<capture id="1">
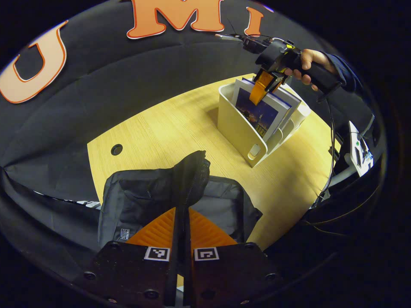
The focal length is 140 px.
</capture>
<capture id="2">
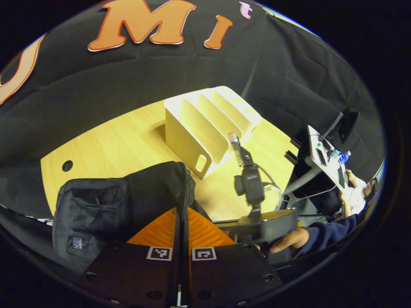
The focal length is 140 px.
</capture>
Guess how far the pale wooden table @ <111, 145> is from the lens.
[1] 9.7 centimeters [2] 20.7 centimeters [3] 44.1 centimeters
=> 3
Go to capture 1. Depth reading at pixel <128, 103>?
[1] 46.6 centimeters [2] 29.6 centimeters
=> 1
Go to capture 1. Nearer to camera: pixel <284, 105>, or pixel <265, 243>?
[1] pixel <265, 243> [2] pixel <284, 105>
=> 2
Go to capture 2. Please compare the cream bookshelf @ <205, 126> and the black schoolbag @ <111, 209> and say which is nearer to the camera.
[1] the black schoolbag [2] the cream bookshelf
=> 1
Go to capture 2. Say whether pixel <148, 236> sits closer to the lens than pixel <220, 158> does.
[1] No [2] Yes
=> 2
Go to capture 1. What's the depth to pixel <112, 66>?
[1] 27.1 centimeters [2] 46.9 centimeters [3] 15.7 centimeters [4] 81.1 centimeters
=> 1
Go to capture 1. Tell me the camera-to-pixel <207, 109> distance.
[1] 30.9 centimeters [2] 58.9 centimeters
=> 2
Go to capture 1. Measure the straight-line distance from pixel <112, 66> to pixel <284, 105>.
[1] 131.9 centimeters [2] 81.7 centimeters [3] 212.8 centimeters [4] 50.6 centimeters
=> 4
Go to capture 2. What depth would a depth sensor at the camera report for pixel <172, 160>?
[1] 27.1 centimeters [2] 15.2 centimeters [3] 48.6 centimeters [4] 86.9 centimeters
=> 3
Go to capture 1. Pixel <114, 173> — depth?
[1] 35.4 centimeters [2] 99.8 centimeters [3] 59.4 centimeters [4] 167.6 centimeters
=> 1
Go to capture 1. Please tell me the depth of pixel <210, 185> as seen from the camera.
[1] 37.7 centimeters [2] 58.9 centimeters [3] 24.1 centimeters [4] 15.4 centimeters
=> 1
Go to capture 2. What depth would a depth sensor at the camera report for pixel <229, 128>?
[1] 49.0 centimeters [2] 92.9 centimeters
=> 1
